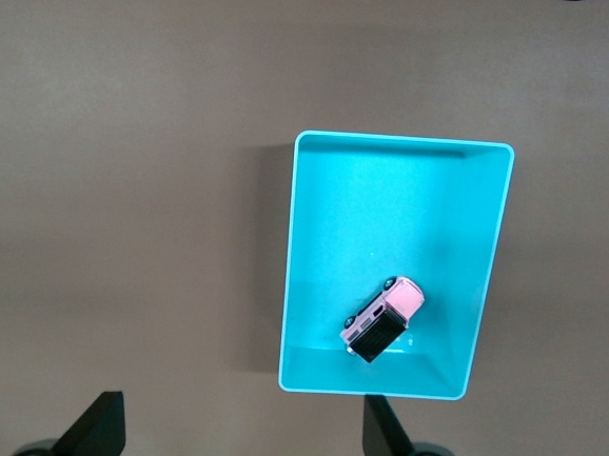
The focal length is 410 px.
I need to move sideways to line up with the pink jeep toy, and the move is 15 cm to the right.
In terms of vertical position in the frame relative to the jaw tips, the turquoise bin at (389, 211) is further up.
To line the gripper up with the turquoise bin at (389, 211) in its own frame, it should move 17 cm to the right and 7 cm up.
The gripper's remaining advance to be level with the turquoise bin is 40 cm.
